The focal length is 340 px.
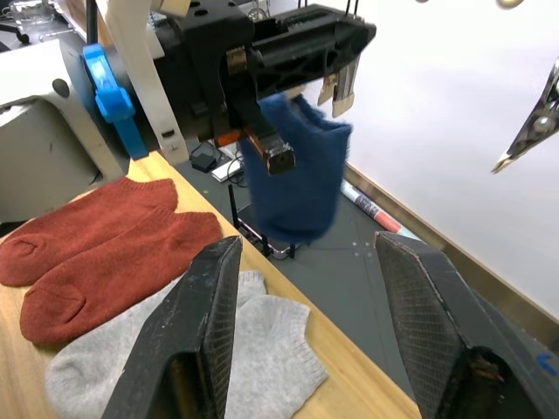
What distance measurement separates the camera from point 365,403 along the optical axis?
0.256 metres

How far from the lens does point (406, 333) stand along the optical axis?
81 mm

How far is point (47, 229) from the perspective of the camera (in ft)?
1.137

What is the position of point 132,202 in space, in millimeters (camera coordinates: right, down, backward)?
(-166, -7, -378)

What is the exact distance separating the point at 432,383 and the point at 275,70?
0.130 metres

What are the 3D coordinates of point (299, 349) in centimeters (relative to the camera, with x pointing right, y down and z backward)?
(1.5, 11.2, -27.1)

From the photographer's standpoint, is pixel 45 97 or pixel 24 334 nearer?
pixel 45 97

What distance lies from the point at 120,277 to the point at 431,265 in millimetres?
308

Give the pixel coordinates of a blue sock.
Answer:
(297, 175)

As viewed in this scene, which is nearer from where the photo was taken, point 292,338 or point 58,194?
point 58,194

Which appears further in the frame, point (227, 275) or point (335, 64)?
point (335, 64)

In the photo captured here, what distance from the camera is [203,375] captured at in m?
0.061

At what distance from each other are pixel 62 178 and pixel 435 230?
1.086 m

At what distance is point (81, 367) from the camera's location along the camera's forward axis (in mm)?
260

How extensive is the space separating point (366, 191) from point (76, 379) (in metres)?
1.094

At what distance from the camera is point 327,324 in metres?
0.297

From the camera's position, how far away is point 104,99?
12.0cm

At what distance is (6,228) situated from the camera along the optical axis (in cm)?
13.5
